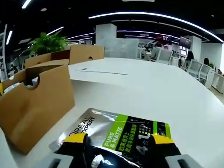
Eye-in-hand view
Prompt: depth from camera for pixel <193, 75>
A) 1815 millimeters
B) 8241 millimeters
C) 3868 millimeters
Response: A

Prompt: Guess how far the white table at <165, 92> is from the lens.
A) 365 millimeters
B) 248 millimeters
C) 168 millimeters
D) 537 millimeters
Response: B

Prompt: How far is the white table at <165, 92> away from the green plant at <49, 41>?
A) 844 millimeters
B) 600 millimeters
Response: A

